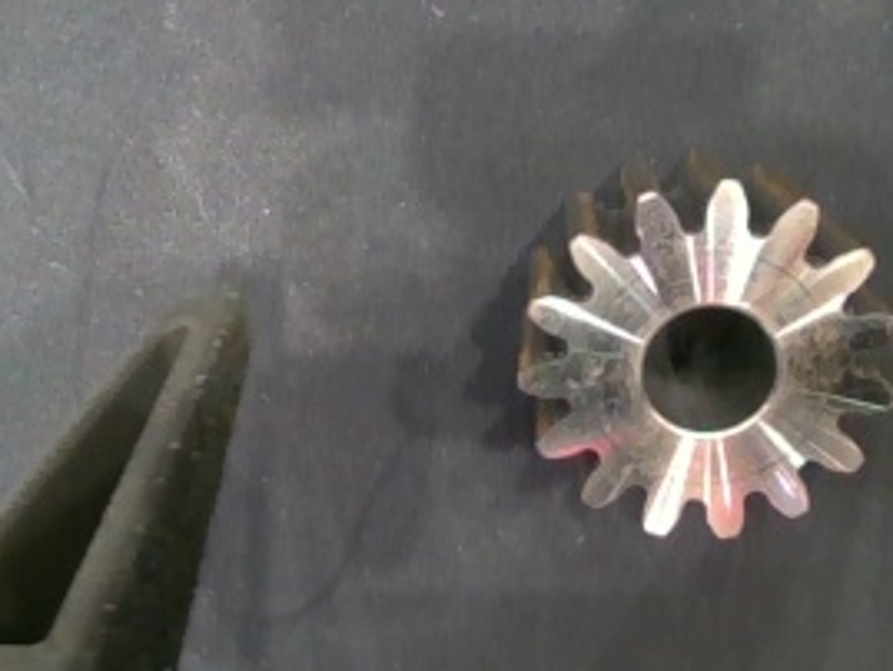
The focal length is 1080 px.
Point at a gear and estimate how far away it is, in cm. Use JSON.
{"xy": [695, 373], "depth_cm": 11.9}
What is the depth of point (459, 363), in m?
0.147
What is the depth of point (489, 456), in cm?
15.2
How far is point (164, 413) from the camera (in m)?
0.100
